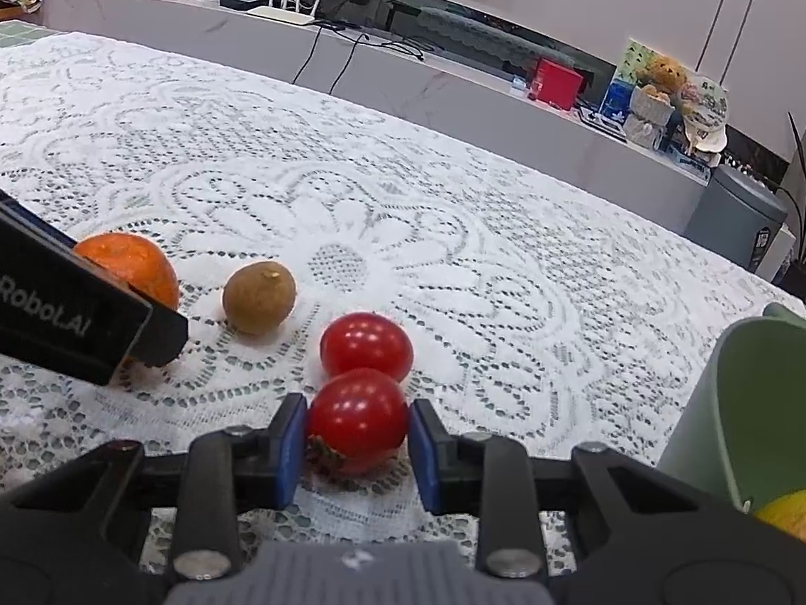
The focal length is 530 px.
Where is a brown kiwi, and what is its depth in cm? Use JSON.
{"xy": [259, 298], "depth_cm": 18.8}
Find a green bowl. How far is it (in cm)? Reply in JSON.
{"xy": [751, 433], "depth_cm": 15.4}
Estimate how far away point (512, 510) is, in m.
0.071
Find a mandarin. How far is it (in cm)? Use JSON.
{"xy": [134, 266], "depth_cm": 15.6}
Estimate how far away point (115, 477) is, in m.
0.077
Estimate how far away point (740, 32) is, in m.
1.245
